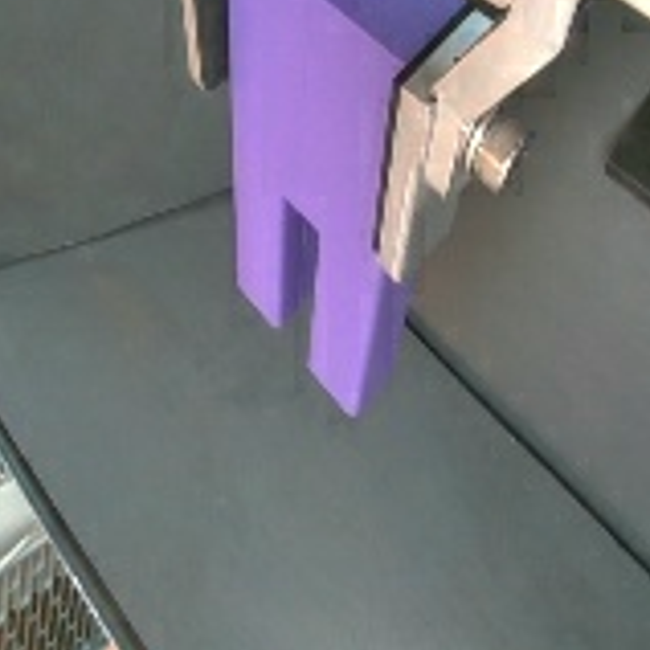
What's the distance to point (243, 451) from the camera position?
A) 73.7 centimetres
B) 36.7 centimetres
B) 36.7 centimetres
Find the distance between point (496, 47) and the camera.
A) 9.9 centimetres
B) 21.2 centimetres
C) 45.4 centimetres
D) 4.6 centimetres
A) 9.9 centimetres
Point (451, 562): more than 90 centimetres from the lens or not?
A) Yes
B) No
B) No
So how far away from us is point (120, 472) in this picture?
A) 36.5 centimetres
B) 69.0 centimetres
A) 36.5 centimetres
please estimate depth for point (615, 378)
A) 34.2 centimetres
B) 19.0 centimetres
A) 34.2 centimetres
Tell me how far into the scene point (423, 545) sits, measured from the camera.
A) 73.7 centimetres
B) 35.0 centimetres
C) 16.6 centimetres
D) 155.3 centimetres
B) 35.0 centimetres
